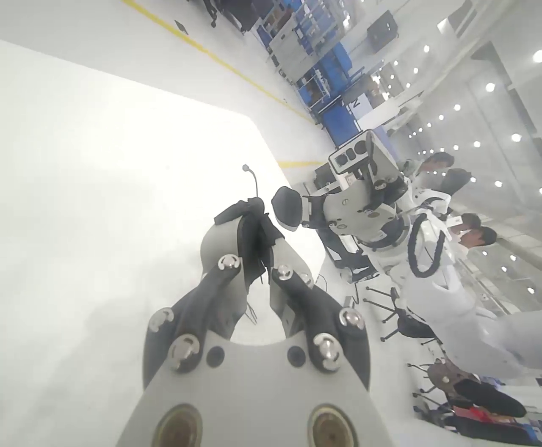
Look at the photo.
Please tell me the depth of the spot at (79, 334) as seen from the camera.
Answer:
7.1 in
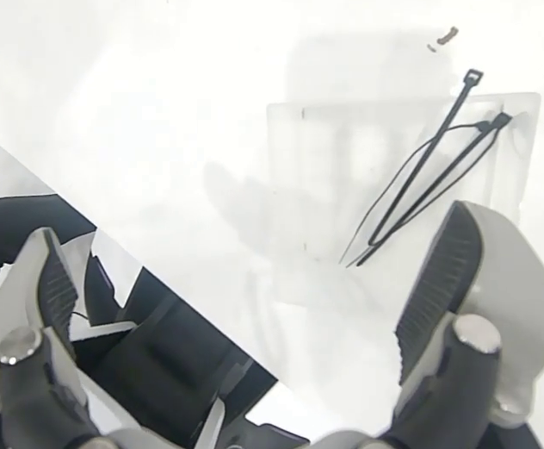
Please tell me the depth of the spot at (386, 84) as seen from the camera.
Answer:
6.9 in
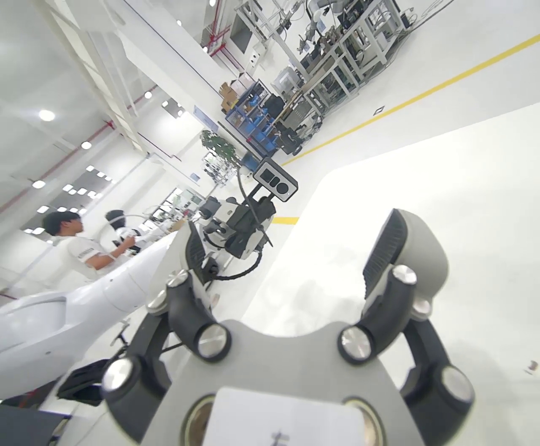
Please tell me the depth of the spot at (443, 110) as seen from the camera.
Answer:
60.1 in
